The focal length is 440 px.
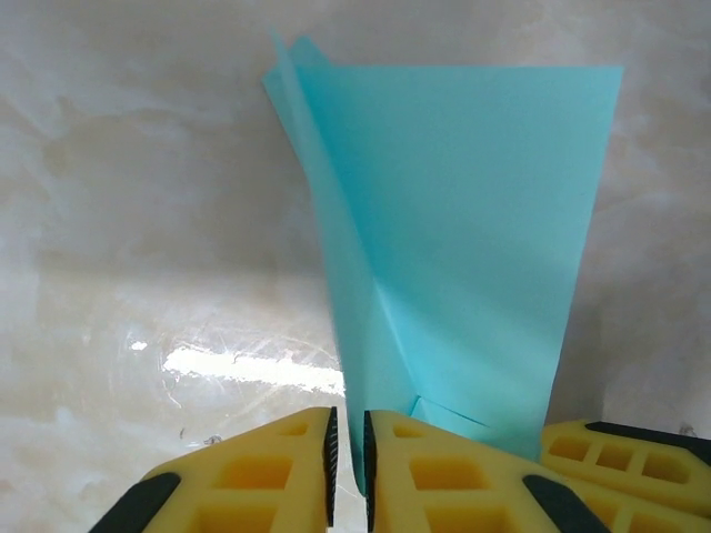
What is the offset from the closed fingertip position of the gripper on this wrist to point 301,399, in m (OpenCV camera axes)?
(-0.016, 0.007, 0.047)

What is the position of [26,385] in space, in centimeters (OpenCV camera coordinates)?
(-9.4, 3.4, 12.6)

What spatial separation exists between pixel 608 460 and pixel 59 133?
0.578 ft

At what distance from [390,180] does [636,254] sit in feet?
0.289

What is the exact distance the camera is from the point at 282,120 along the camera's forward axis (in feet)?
0.381

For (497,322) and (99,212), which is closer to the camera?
(99,212)

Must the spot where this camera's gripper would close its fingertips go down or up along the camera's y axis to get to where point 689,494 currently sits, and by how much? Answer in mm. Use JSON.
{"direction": "down", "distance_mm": 20}

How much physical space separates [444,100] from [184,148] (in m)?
0.071

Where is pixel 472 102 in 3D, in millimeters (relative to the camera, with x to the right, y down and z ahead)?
(34, -46, 120)

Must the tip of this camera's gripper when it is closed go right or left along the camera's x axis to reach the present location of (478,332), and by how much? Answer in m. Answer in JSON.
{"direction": "right", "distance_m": 0.041}

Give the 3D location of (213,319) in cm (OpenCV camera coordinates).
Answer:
(-4.0, 1.4, 12.9)

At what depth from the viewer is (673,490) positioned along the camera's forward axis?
107mm

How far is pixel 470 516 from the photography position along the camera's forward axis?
58mm

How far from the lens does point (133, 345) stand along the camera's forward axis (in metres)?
0.127

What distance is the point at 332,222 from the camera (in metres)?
0.127

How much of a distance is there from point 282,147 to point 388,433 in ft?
0.257

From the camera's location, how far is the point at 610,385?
0.158 m

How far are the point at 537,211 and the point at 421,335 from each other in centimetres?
5.2

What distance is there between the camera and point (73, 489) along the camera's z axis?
0.451 ft

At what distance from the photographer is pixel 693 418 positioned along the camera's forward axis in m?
0.168

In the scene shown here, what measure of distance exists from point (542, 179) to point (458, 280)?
0.039 metres

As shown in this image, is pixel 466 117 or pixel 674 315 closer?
pixel 466 117

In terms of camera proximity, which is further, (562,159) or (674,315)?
(674,315)

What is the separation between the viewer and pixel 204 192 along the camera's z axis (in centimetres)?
11.8

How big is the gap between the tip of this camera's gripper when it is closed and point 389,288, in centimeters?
5.2
